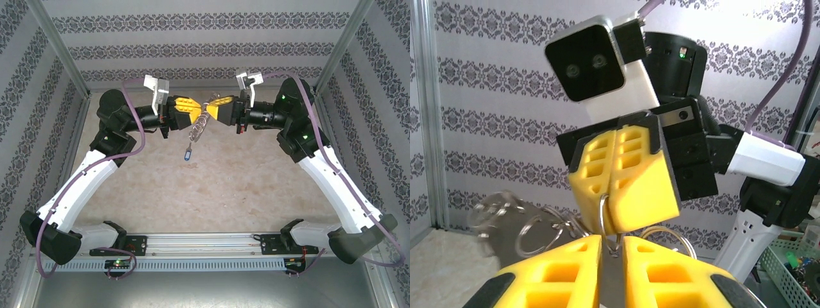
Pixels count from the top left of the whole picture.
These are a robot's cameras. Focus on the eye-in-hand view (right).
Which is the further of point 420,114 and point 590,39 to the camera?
point 420,114

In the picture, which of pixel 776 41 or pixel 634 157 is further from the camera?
pixel 776 41

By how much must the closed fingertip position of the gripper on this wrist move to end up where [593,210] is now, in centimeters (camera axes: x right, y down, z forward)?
(-0.8, -1.0, 1.8)

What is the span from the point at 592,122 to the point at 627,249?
0.123 meters

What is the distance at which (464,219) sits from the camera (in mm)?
843

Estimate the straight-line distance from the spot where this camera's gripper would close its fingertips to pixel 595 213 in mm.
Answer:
21

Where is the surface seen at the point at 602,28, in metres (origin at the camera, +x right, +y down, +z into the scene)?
(-0.005, -0.073, 0.143)

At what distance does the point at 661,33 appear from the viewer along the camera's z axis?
221 mm

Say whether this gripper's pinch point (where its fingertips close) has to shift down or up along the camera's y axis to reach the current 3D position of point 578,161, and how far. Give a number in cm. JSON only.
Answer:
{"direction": "up", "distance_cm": 3.1}

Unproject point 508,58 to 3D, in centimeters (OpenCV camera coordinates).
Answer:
(-27.5, -26.3, 67.1)

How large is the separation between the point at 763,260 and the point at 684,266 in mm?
918

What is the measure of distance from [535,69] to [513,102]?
0.370 ft

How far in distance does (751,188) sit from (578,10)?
1.846 ft

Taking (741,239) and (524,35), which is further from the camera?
(524,35)

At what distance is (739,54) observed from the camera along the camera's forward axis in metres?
0.634

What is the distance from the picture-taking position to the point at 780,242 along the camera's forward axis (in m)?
0.876

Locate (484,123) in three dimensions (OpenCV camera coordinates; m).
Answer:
(-0.371, -0.095, 0.734)

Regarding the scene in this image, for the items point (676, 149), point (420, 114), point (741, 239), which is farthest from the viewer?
point (420, 114)

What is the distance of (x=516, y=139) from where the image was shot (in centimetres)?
74.3

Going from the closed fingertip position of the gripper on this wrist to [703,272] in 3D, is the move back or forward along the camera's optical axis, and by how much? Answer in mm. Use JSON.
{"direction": "back", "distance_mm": 29}

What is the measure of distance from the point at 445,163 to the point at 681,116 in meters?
0.835

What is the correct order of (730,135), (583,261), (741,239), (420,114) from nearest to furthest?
(583,261) < (730,135) < (741,239) < (420,114)

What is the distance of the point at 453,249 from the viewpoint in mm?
709

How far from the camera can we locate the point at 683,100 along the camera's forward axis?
174 millimetres

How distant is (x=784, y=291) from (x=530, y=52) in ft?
3.136

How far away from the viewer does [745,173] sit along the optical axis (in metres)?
0.342

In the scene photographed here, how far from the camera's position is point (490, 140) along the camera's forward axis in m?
0.749
